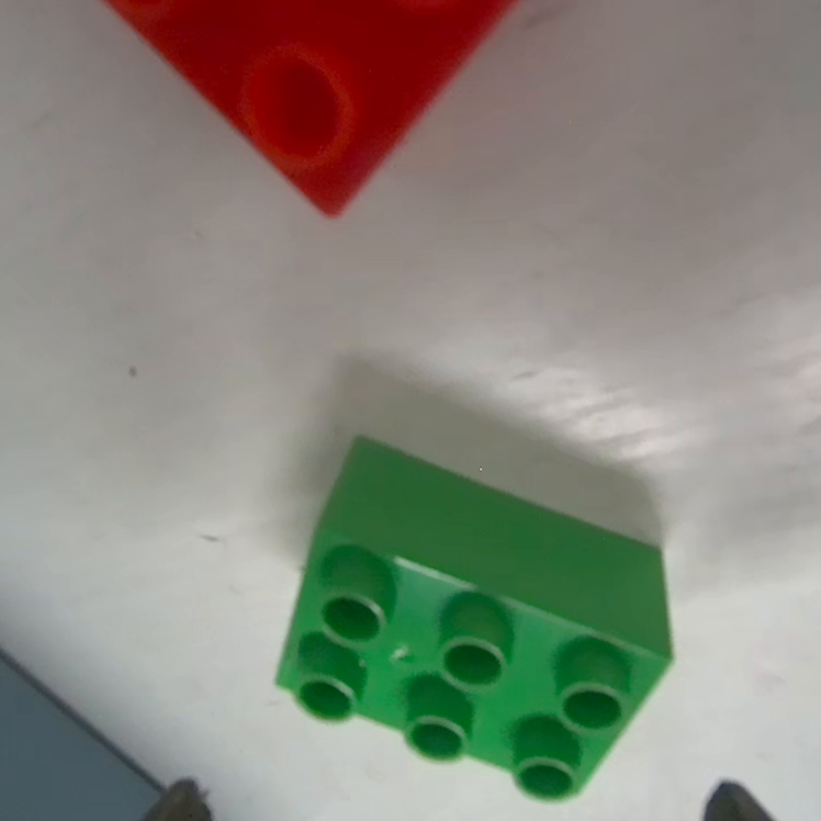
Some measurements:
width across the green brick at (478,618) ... 5 cm.
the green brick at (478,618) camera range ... 9 cm.
